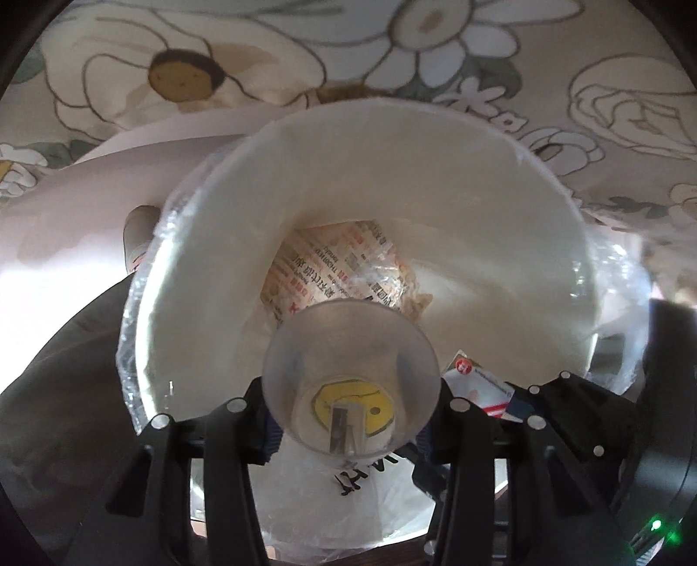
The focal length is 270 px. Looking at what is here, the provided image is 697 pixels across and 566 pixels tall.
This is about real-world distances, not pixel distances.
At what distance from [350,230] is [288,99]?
27.0cm

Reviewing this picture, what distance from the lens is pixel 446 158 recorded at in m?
0.089

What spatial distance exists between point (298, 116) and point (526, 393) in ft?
0.530

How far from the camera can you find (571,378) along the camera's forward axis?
115mm

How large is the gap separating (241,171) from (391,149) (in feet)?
0.172

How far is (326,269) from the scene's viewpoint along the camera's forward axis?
0.344 m

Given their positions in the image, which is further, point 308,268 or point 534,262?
point 308,268

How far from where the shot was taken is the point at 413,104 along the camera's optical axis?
63 mm

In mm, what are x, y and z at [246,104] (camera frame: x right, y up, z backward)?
(-35, 62, -69)

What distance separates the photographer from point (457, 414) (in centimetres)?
7.3

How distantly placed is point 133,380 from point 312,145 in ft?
0.307

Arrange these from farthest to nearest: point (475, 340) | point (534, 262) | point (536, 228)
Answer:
1. point (475, 340)
2. point (534, 262)
3. point (536, 228)

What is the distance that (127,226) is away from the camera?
9.73 inches

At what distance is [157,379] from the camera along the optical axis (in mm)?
67

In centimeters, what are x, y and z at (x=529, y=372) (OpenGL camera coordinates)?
(13.8, -6.5, -16.6)

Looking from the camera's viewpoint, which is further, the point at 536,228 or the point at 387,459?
the point at 387,459

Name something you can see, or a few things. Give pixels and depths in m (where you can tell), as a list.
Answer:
- clear plastic bag (618, 305)
- crumpled printed wrapper (336, 270): 0.346 m
- clear plastic cup (350, 382)
- white bin (436, 183): 0.115 m

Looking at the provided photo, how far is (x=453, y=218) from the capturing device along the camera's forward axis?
0.159 m
